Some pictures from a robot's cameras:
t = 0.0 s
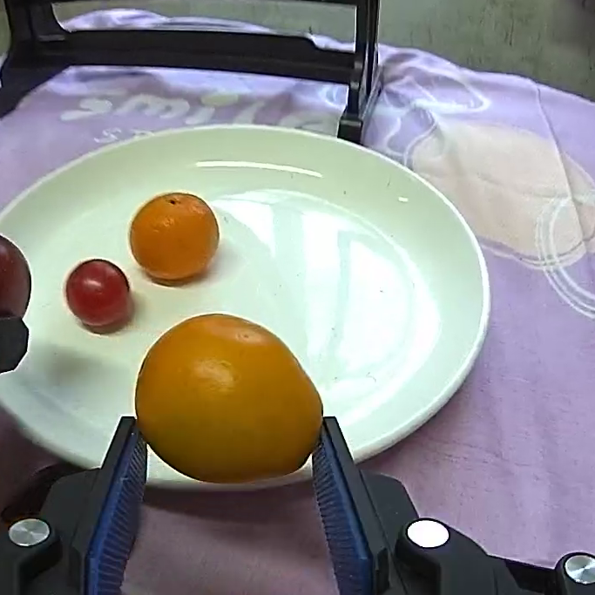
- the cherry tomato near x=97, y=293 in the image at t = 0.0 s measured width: 3.0 centimetres
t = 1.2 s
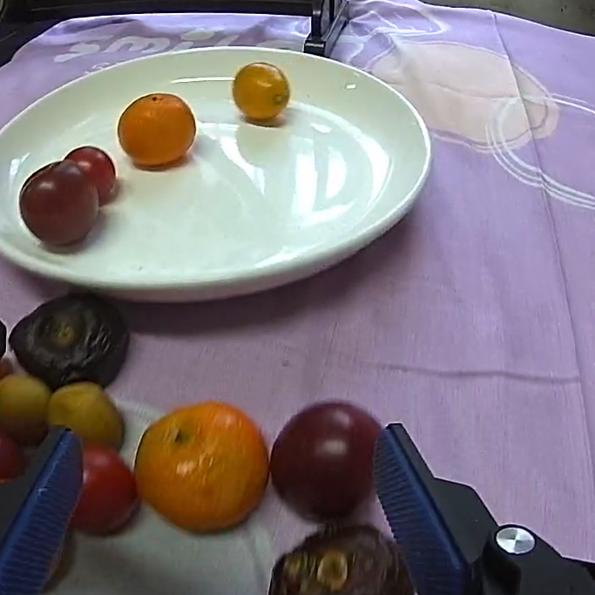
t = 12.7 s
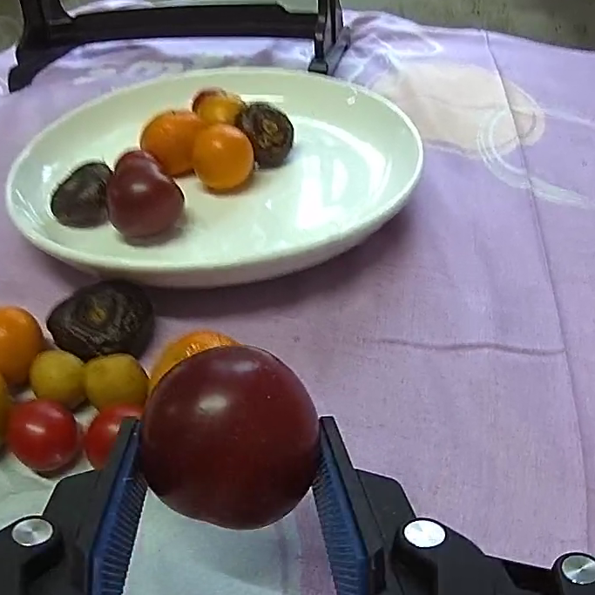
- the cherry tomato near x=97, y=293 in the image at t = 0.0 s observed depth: 23.8 centimetres
